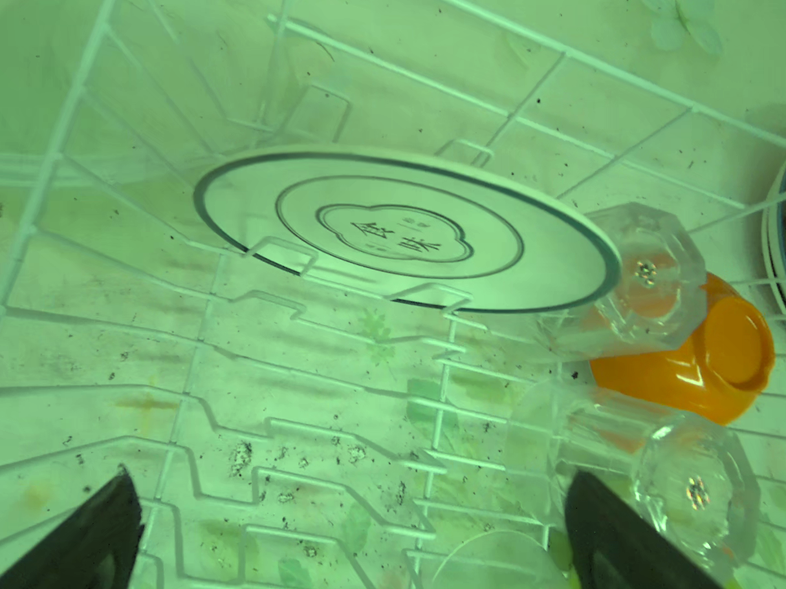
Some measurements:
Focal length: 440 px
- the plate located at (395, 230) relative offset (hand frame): 0.020m to the right, 0.011m up, 0.114m forward
